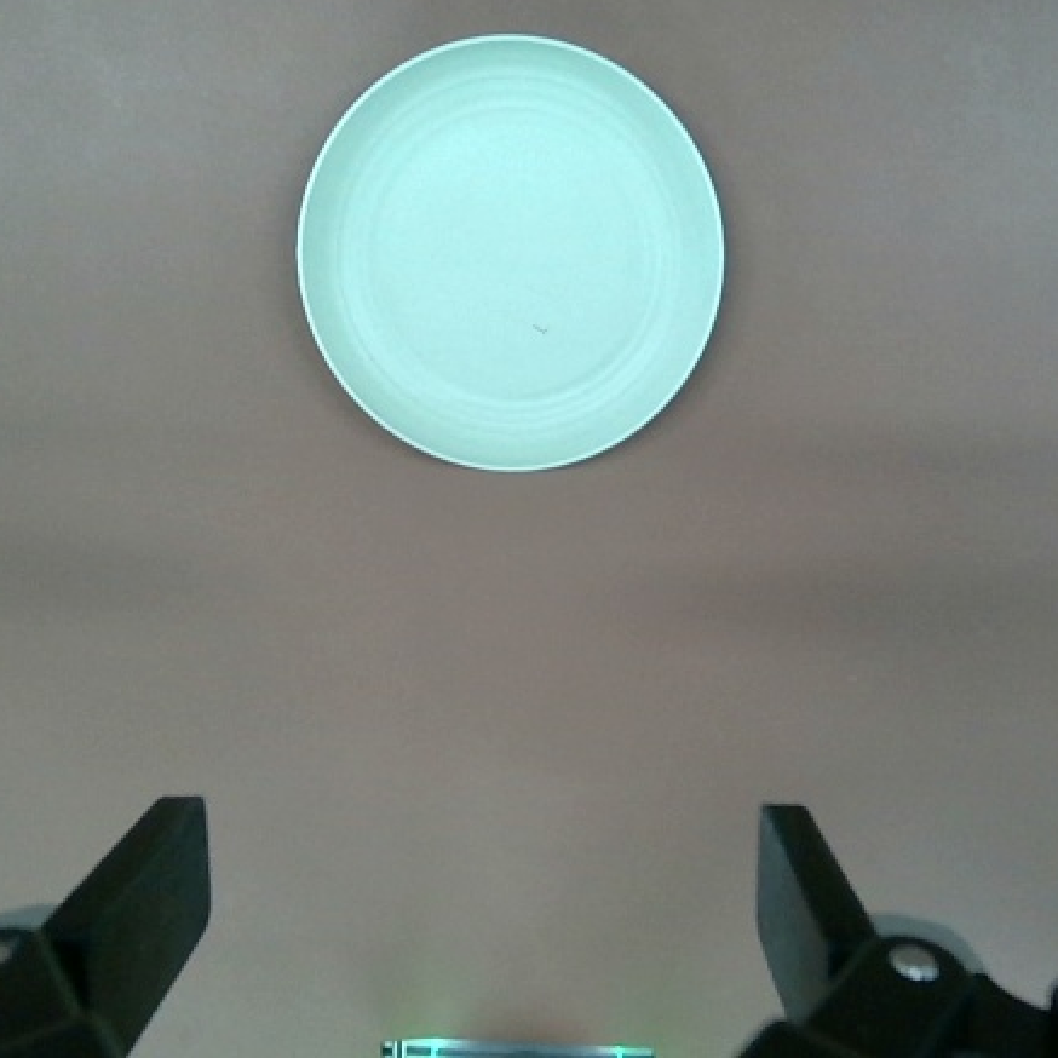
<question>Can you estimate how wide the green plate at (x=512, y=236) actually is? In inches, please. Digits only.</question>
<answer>8.9</answer>
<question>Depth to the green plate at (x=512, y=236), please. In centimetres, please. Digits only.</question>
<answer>51.0</answer>
